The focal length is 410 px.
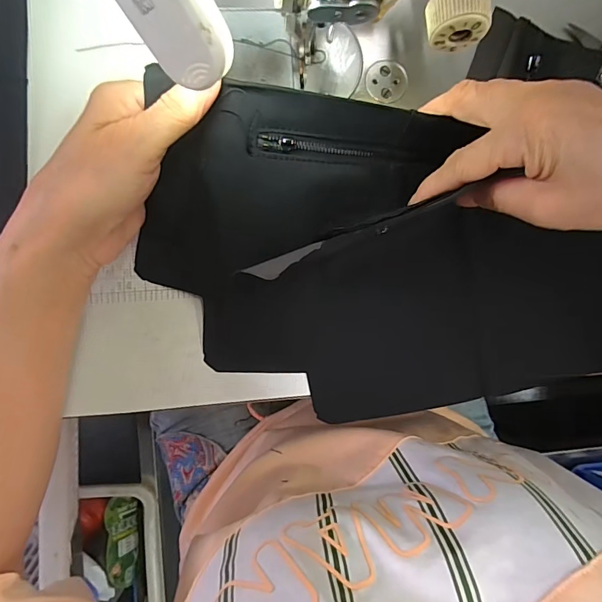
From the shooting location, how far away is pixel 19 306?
18.2 centimetres

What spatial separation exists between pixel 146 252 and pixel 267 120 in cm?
10.3

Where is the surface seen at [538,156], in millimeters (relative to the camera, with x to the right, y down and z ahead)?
(103, -62, 176)

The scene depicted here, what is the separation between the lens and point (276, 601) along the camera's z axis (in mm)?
166

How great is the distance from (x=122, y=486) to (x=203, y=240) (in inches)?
30.95

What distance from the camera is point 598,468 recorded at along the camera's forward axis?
0.529 metres

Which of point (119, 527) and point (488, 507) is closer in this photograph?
point (488, 507)

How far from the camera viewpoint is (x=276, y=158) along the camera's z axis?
0.231 metres

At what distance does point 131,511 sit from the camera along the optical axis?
819mm

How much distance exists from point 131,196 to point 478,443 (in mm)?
276

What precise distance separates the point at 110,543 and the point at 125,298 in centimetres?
73.5

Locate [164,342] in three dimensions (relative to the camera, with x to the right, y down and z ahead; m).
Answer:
(-0.082, 0.025, 0.244)

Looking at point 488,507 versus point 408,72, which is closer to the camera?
point 488,507

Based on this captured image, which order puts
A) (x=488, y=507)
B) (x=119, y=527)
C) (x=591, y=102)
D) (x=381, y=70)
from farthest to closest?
(x=119, y=527) → (x=381, y=70) → (x=488, y=507) → (x=591, y=102)

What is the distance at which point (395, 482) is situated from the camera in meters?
0.241

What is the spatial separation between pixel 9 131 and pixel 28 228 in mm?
102

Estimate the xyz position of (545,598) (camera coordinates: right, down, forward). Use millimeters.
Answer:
(98, 119, 163)

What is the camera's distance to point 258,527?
21.1cm

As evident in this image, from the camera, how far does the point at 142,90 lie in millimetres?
193

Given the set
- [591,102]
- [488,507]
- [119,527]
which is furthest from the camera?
[119,527]

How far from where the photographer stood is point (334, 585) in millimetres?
169

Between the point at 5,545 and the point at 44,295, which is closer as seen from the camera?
the point at 44,295

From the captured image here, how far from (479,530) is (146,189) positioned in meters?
0.221
